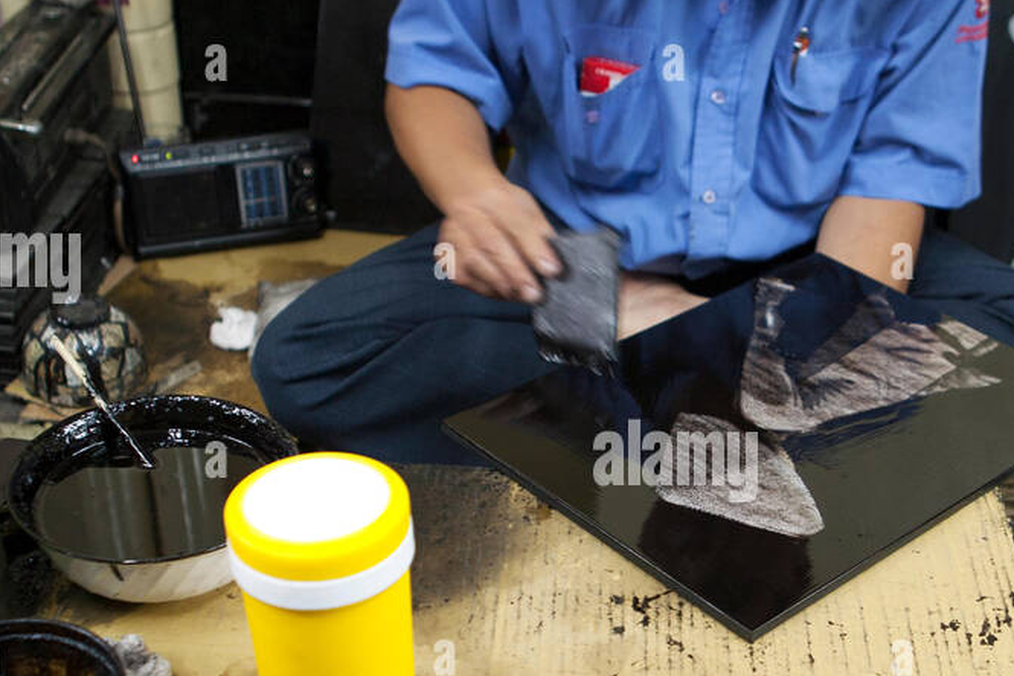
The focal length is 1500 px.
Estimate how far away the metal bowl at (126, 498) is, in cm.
129.0
